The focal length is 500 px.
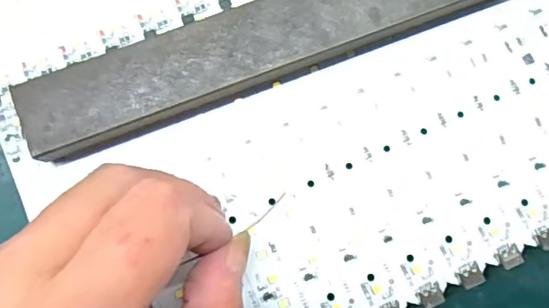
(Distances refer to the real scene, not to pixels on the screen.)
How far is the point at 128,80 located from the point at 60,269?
91 mm

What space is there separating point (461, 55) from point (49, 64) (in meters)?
0.174

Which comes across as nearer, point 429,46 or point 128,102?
point 128,102

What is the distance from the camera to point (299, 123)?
208mm

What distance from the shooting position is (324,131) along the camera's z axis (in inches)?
8.16

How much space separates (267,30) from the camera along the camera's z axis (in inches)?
7.76

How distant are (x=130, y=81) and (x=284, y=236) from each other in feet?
0.280

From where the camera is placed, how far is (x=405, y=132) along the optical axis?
208 mm

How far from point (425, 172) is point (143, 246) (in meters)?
0.126

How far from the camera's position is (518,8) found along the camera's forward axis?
21.7 cm

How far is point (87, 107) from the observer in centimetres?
19.1

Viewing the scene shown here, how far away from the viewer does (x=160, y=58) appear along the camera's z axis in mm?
194

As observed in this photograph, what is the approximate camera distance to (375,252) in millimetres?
199

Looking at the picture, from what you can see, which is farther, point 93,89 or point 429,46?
point 429,46

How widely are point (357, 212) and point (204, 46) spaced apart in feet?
0.293

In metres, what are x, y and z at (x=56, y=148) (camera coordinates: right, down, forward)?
(-0.082, -0.002, 0.189)

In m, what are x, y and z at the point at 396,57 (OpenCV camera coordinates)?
(0.052, -0.041, 0.213)

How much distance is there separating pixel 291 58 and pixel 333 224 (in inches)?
2.67

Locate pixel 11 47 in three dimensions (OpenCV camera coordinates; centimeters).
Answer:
(-11.0, -4.5, 20.9)

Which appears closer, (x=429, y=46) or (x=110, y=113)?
(x=110, y=113)

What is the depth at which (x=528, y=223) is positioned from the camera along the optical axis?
20.0 centimetres
